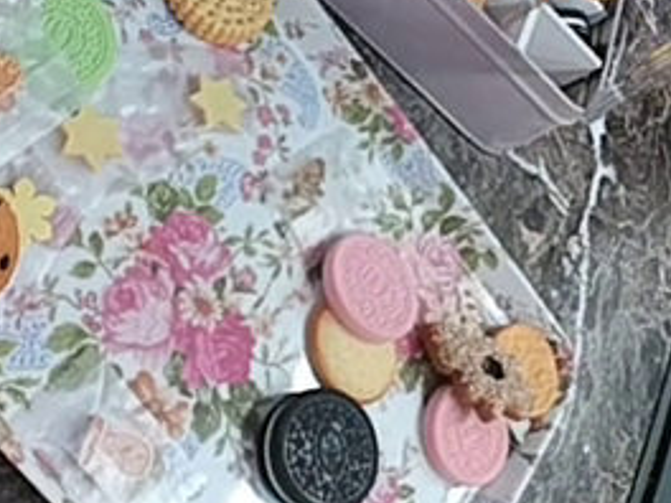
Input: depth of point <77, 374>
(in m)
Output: The depth is 0.265 m.
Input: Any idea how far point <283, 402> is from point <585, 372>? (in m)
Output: That's roughly 0.189 m.
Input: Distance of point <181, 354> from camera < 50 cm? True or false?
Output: True
